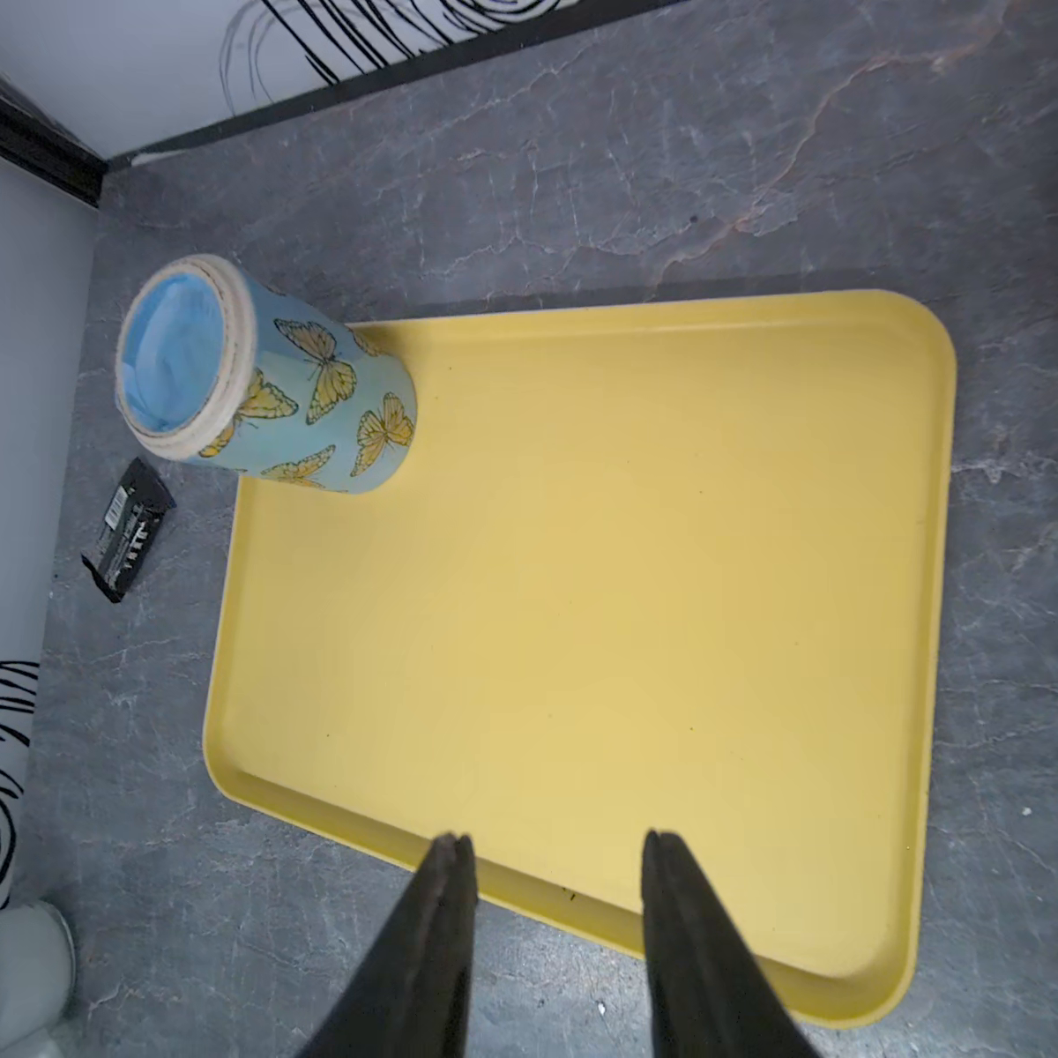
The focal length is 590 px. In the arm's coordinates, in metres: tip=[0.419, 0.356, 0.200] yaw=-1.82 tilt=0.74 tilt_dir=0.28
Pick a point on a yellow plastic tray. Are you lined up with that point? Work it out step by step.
Yellow plastic tray: pixel (607, 633)
Where the gripper would land, going straight down: (723, 711)
Gap right in the picture ≈ -0.053 m
Gap up in the picture ≈ 0.032 m
Picture right, in the arm's axes = (cos(yaw), sin(yaw)) = (cos(-1.82), sin(-1.82)) = (-0.247, -0.969)
Picture up, in the arm's axes = (-sin(yaw), cos(yaw)) = (0.969, -0.247)
Move = gap right · picture right + gap up · picture up = -0.053 · (-0.247, -0.969) + 0.032 · (0.969, -0.247) = (0.044, 0.043) m
New position = tip + move = (0.419, 0.356) + (0.044, 0.043) = (0.463, 0.399) m
Length of the move = √(0.044² + 0.043²) = 0.062 m
Lined up (within 0.02 m)? 0.062 ≥ 0.02, so no
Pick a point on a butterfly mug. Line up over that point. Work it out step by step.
Butterfly mug: pixel (254, 387)
Where the gripper would land, going straight down: (723, 711)
Gap right in the picture ≈ -0.166 m
Gap up in the picture ≈ 0.127 m
Picture right, in the arm's axes = (cos(yaw), sin(yaw)) = (cos(-1.82), sin(-1.82)) = (-0.247, -0.969)
Picture up, in the arm's axes = (-sin(yaw), cos(yaw)) = (0.969, -0.247)
Move = gap right · picture right + gap up · picture up = -0.166 · (-0.247, -0.969) + 0.127 · (0.969, -0.247) = (0.164, 0.129) m
New position = tip + move = (0.419, 0.356) + (0.164, 0.129) = (0.583, 0.485) m
Length of the move = √(0.164² + 0.129²) = 0.209 m
Lined up to begin with (within 0.02 m)? 0.209 ≥ 0.02, so no
